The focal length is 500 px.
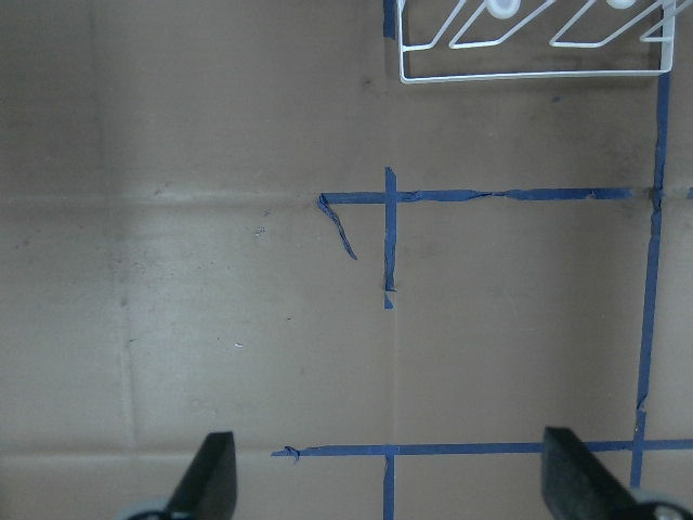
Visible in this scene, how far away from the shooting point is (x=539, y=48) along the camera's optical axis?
43.1 cm

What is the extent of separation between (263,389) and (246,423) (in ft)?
0.124

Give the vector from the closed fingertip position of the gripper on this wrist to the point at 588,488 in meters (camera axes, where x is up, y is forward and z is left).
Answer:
(0.005, -0.044, -0.044)

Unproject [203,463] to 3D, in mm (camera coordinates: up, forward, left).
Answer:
(-51, 126, 37)

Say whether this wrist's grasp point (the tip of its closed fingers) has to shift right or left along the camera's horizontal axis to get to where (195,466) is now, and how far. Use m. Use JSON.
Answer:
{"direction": "left", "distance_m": 0.050}

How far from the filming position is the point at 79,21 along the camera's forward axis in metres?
0.427

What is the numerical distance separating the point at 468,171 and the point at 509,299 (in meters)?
0.123

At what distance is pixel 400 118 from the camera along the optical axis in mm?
440

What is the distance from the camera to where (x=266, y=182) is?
1.468ft

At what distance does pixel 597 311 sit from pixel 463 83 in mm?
240

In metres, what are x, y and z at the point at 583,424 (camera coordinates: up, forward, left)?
(-0.157, 0.481, -0.224)

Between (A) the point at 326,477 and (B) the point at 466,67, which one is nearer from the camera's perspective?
(B) the point at 466,67

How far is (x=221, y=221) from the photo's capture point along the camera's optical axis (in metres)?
0.452

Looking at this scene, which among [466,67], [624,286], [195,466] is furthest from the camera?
[624,286]

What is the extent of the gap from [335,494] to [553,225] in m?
0.328

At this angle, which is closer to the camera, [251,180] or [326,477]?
[251,180]

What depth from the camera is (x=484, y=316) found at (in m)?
0.466

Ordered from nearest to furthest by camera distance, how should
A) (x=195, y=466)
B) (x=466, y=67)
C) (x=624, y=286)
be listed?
(x=195, y=466) < (x=466, y=67) < (x=624, y=286)

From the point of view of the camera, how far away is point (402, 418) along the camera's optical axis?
47.9 centimetres

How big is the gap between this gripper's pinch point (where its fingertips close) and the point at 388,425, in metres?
0.337

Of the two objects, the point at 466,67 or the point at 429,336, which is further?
the point at 429,336

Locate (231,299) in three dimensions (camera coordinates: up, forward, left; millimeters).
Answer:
(-36, 463, 108)

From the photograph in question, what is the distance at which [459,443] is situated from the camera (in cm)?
48.3

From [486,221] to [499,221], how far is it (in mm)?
12

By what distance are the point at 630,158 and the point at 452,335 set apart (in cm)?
22.3

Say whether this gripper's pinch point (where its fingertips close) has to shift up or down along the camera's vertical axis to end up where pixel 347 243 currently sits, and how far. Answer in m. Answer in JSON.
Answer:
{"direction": "up", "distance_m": 0.073}

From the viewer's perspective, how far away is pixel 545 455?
14.3 cm
